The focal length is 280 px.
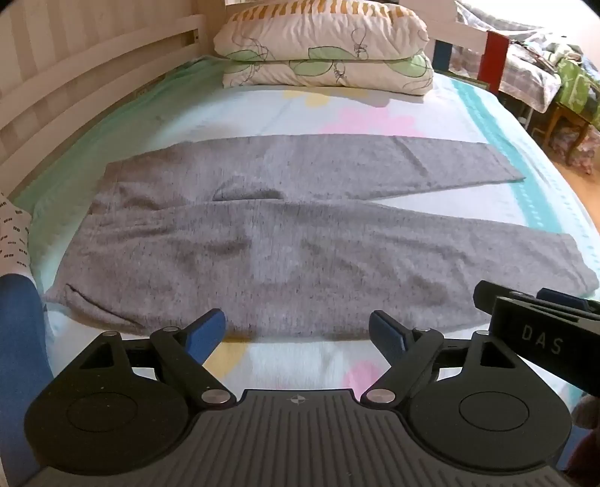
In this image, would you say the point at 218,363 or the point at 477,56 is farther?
the point at 477,56

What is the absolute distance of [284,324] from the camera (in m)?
0.29

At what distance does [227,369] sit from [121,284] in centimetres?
17.5

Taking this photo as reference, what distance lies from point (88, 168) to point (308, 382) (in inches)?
26.21

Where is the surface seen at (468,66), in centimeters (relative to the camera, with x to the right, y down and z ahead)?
(95.7, -103.1, 105.4)

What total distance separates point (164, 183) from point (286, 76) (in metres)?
0.56

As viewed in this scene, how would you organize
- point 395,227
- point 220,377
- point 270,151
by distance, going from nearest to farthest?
point 220,377 → point 395,227 → point 270,151

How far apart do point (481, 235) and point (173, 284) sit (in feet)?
1.45

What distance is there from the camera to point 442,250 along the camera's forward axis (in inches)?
13.80

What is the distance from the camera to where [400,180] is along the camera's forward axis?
1.455 ft

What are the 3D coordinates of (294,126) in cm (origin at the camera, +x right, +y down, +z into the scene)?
(-0.1, -27.9, 57.5)

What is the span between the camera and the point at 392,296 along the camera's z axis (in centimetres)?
31.5

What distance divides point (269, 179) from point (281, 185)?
25 mm

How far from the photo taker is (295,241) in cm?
36.3

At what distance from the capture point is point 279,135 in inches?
21.11

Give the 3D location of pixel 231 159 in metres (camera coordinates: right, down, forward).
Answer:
(-0.113, -0.167, 0.473)

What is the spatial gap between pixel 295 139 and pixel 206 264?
0.33 meters

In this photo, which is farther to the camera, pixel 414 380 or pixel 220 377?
pixel 220 377

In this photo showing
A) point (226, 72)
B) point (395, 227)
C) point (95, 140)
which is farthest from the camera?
point (226, 72)

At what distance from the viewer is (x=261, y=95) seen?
2.322ft

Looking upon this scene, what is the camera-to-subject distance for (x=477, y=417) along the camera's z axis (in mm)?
46

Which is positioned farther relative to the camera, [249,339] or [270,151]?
[270,151]

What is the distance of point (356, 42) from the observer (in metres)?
0.60
